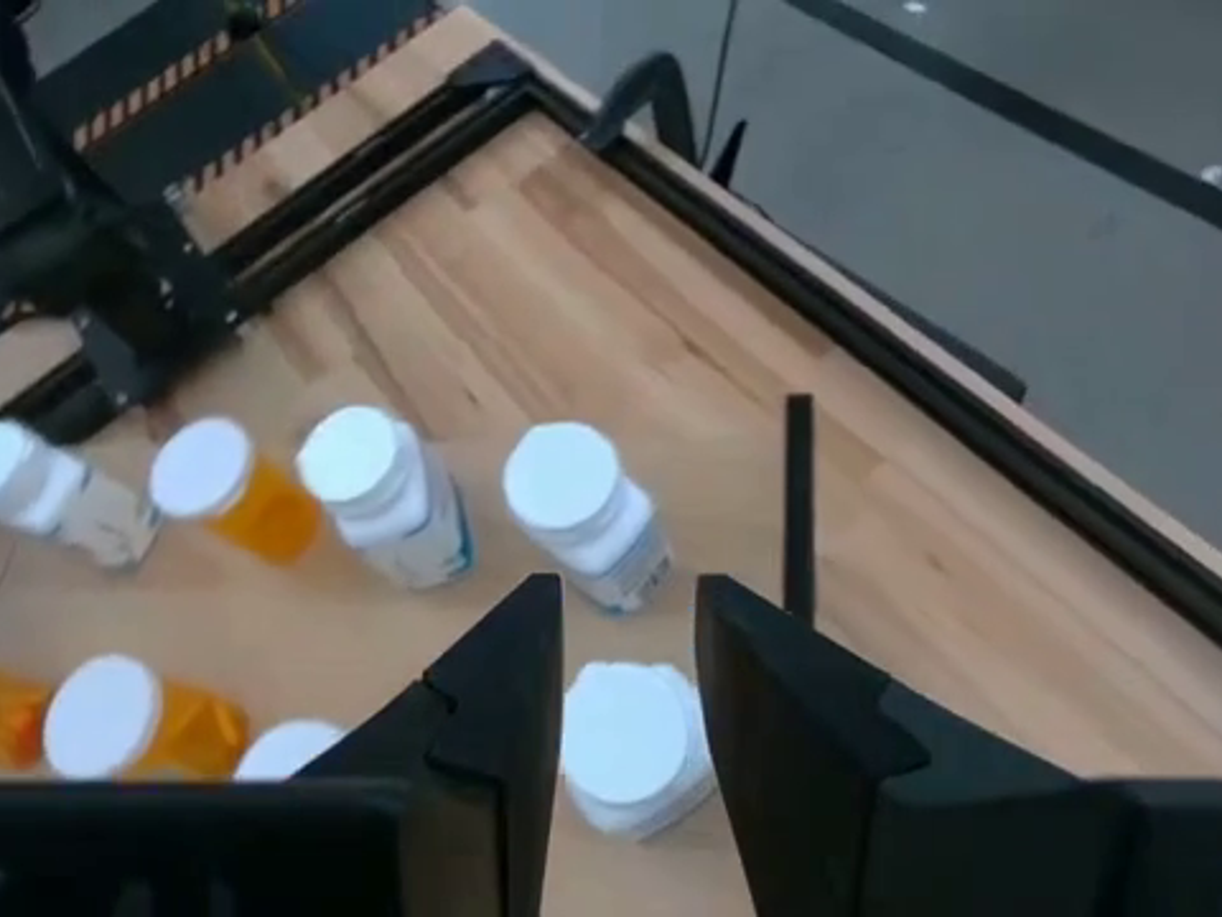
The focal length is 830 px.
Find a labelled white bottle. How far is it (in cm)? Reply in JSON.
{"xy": [19, 482], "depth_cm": 34.6}
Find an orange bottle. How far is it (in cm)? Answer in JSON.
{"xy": [217, 485], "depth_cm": 33.2}
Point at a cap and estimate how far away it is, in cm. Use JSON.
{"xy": [103, 714], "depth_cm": 29.7}
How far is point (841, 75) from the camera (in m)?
1.775
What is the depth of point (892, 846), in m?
0.056
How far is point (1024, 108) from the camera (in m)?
1.603
